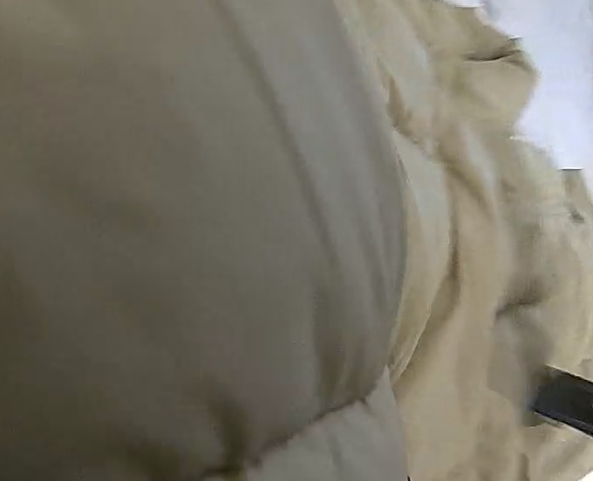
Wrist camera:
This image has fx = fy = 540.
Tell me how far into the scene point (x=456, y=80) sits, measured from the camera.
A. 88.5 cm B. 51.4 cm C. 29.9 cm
C.
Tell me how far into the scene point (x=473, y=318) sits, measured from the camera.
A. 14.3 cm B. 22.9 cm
B.
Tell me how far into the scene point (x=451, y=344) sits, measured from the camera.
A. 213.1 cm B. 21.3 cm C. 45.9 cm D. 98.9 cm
B.
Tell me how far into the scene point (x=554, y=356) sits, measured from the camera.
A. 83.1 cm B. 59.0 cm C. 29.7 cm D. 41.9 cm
C.
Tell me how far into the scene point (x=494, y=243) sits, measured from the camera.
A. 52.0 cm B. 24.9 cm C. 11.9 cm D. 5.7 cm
B.
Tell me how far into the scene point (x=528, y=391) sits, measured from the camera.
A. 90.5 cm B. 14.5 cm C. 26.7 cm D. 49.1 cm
C.
